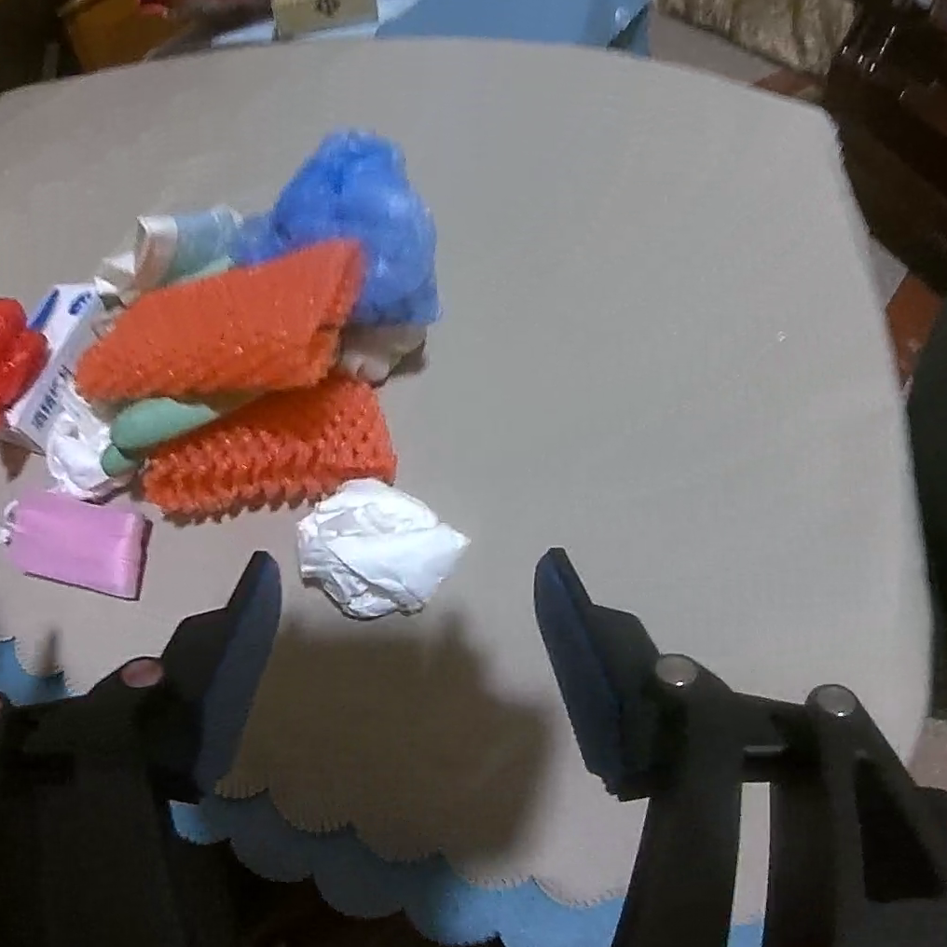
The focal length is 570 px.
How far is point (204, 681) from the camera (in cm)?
7.6
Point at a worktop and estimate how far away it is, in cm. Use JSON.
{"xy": [595, 244], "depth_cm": 31.1}
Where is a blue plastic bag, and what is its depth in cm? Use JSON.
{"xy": [360, 226], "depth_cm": 21.4}
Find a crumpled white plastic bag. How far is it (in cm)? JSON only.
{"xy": [375, 558], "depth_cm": 18.6}
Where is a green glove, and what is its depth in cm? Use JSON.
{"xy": [154, 421], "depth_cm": 21.0}
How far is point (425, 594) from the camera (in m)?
0.20
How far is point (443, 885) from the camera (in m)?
0.16
